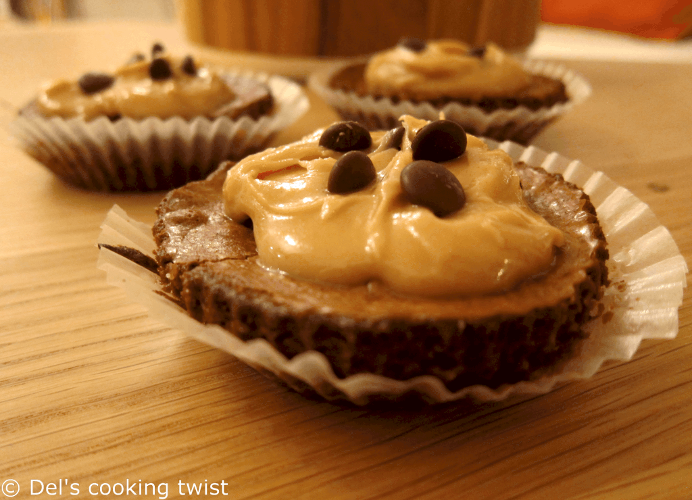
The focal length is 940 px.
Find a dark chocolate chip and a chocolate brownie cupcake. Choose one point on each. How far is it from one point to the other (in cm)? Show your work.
Dark chocolate chip: pixel (432, 187), depth: about 13.1 cm
Chocolate brownie cupcake: pixel (389, 255), depth: about 12.7 cm
Gap in the image plane: about 1.1 cm
Depth gap = 13.1 - 12.7 = 0.4 cm
Total distance = sqrt(gap in the image plane^2 + depth gap^2) = sqrt(1.1^2 + 0.4^2) = 1.2 cm
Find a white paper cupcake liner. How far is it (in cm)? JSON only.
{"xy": [609, 335], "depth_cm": 13.8}
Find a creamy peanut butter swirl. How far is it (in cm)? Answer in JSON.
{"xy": [390, 221], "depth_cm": 13.0}
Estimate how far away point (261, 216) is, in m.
0.140
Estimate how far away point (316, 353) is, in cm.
12.0
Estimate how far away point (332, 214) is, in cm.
13.2
